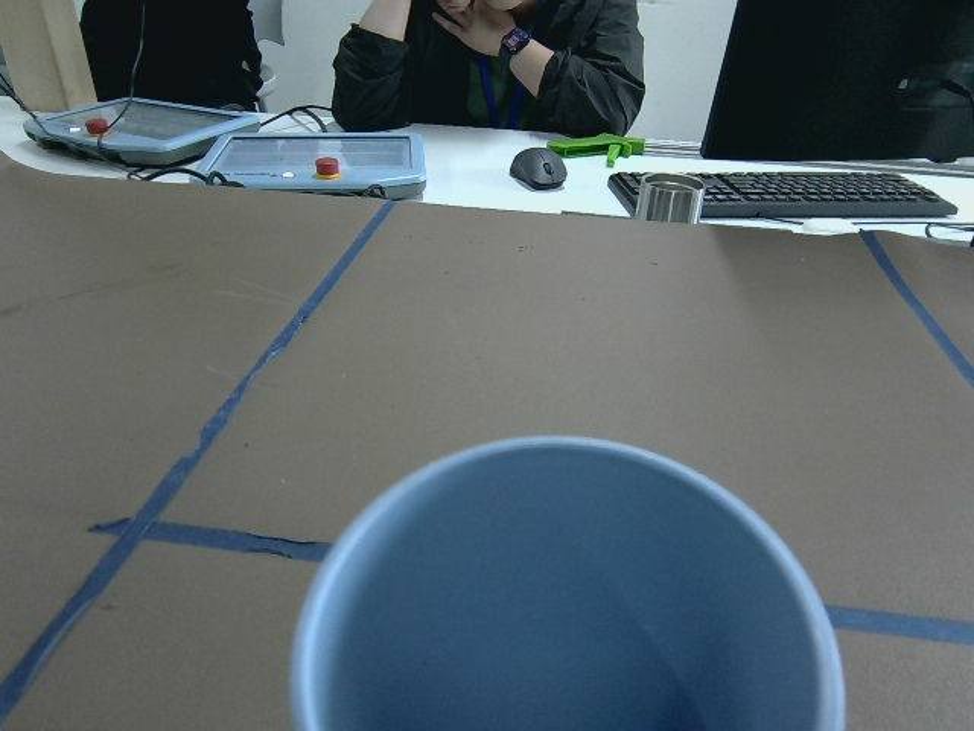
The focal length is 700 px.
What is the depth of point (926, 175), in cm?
107.7
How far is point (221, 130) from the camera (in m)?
1.054
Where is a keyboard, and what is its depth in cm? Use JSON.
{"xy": [752, 194], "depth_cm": 93.3}
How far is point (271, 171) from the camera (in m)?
0.907
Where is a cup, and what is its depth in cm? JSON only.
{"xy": [600, 585], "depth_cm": 16.1}
